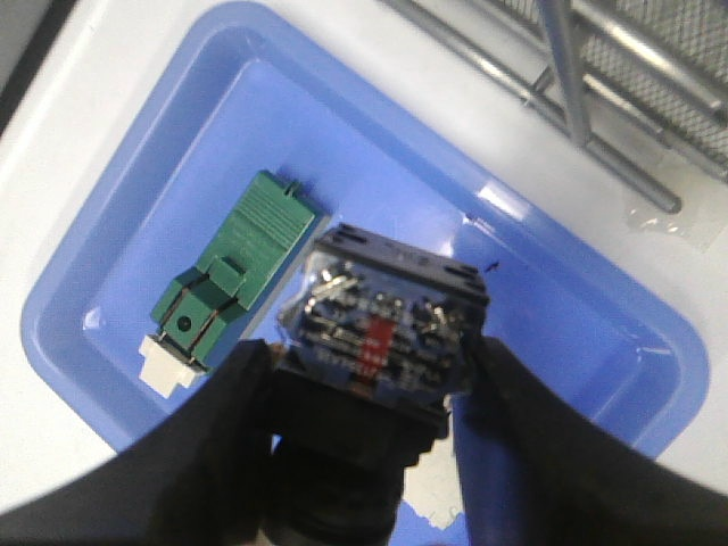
Straight-line distance, the button located at (184, 324) to the blue tray located at (102, 249): 87 mm.
By my estimate, the button located at (184, 324) is 309 mm from the camera.
The distance from the surface at (174, 223) to the surface at (571, 35) is 262 mm.
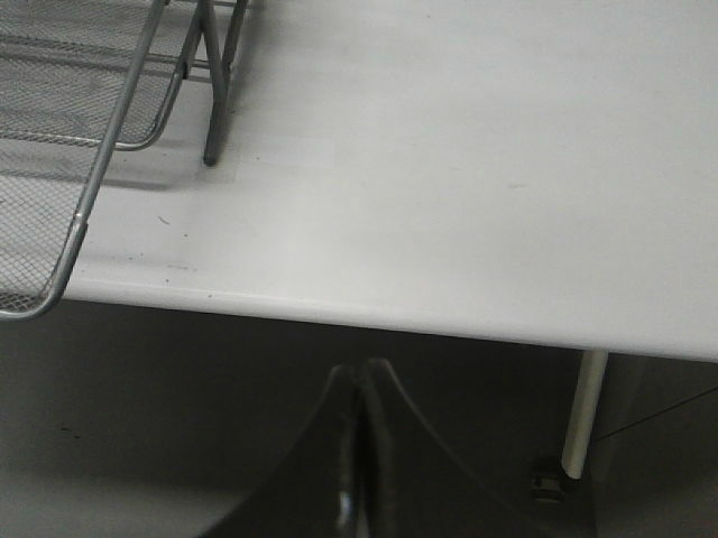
Straight-line distance, the surface at (652, 20) to the desk located at (448, 168): 292 mm.
By my estimate, the surface at (90, 391) is 1067 mm from the camera.
The distance from the surface at (527, 396) to the surface at (459, 391) is 135 mm.
